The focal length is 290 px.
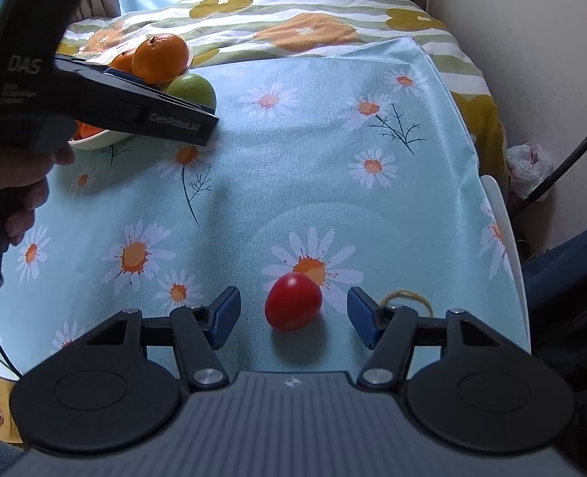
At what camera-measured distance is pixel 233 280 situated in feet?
0.621

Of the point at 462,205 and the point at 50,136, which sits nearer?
the point at 50,136

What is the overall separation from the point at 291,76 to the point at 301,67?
2.1cm

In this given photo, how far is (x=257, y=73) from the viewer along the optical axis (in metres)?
0.292

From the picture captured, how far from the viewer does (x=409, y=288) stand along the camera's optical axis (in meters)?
0.176

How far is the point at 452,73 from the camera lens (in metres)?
0.500

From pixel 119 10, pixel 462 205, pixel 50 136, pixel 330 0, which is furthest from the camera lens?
pixel 119 10

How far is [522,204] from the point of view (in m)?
0.451

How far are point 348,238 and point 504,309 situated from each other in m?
0.115

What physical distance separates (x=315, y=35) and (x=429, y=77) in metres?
0.534

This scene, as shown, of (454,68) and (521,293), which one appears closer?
(521,293)

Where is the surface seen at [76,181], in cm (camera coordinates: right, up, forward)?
(-23.8, 5.9, 24.6)

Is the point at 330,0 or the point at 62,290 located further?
the point at 330,0

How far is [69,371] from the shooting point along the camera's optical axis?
0.156 ft

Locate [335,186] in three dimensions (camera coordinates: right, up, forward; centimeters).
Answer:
(3.2, 4.0, 21.6)

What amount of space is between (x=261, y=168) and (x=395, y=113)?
0.141 metres

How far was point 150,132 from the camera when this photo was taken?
0.121 meters

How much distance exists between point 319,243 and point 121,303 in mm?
155

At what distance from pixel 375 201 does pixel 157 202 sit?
17.5cm

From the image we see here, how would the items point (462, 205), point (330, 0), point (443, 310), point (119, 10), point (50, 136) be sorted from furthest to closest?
point (119, 10)
point (330, 0)
point (462, 205)
point (443, 310)
point (50, 136)

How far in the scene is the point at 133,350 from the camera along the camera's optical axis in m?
0.062

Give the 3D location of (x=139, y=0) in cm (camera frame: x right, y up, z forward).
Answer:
(-88.5, 134.9, 103.9)

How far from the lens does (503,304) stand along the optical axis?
13.5 cm
